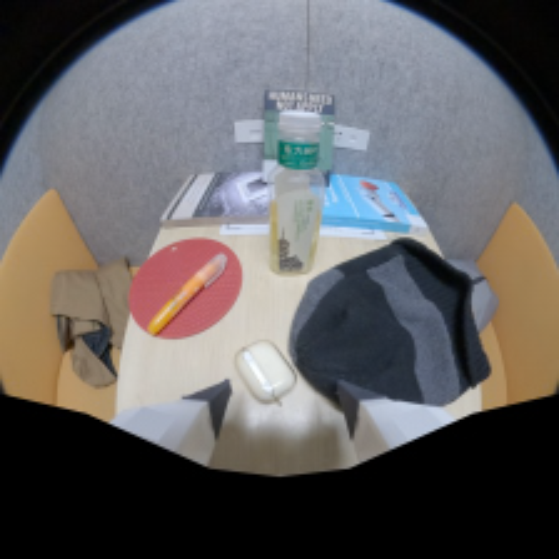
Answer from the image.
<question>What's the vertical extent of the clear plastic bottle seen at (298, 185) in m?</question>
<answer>0.198</answer>
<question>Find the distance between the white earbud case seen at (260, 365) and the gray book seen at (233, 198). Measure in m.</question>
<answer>0.310</answer>
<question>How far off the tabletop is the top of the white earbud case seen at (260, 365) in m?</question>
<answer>0.024</answer>
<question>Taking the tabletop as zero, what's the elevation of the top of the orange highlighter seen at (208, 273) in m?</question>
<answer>0.020</answer>
